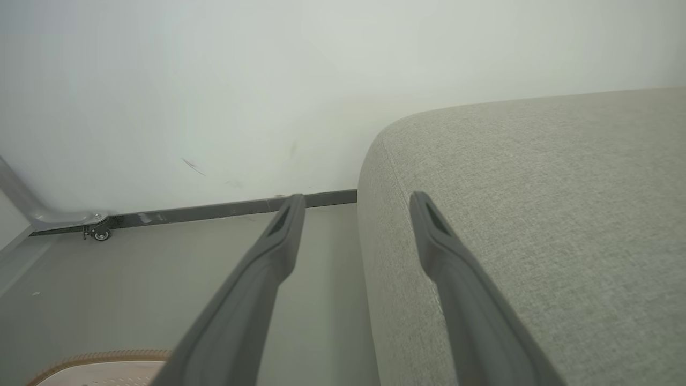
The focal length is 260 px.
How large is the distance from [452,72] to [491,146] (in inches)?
16.46

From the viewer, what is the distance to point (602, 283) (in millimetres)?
140

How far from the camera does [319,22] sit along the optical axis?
20.49 inches

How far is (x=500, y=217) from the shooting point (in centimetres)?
19.2

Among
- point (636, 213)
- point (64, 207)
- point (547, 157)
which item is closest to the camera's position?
point (636, 213)

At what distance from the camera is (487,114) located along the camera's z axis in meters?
0.330

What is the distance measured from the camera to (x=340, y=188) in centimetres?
77.9

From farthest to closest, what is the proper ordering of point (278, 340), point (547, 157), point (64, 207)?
point (64, 207) → point (278, 340) → point (547, 157)

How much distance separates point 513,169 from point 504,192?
31mm

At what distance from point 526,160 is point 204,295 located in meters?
0.637

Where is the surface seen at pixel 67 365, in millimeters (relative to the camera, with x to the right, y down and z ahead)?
(-366, 232, 330)

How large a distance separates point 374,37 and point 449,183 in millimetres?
437

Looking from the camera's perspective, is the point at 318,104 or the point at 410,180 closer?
the point at 410,180

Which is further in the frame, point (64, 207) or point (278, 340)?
point (64, 207)

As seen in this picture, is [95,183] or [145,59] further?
[95,183]

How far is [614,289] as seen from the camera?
136 millimetres

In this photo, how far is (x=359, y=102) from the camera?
0.625 meters

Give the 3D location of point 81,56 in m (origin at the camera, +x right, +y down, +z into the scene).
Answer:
(-0.539, -0.282, 0.522)

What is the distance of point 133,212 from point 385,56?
0.815m

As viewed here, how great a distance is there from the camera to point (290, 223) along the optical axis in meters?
0.094

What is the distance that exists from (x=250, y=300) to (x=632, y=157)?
30.8cm

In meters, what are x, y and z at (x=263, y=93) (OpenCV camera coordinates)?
(-0.175, -0.222, 0.597)

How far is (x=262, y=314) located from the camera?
7.3 centimetres
